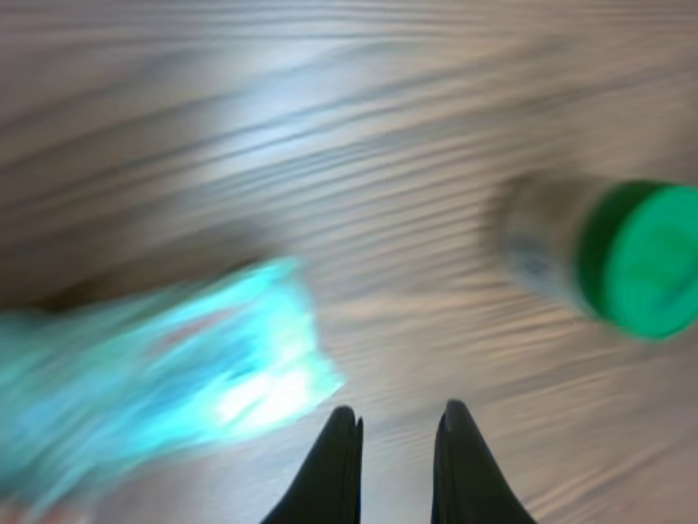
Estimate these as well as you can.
Query: the depth at the surface at 71,390 in metres? Tell me briefly.
Result: The surface at 71,390 has a depth from the camera of 0.179m.
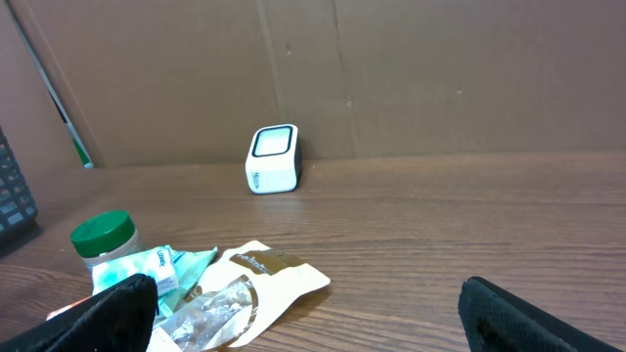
Query: the depth at the surface at 261,224 in metres? Tell me briefly.
Result: The surface at 261,224 has a depth from the camera of 0.485m.
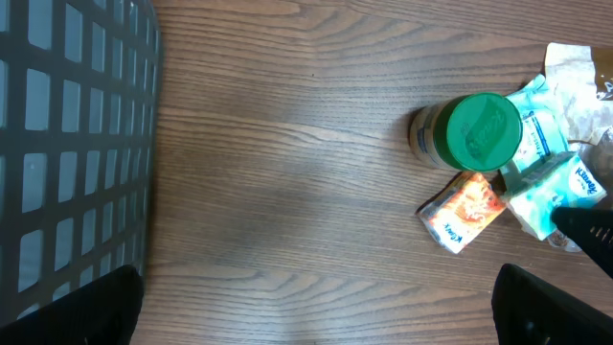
Query: the depth at the surface at 24,271 in metres? Tell me briefly.
Result: The surface at 24,271 has a depth from the camera of 0.143m.
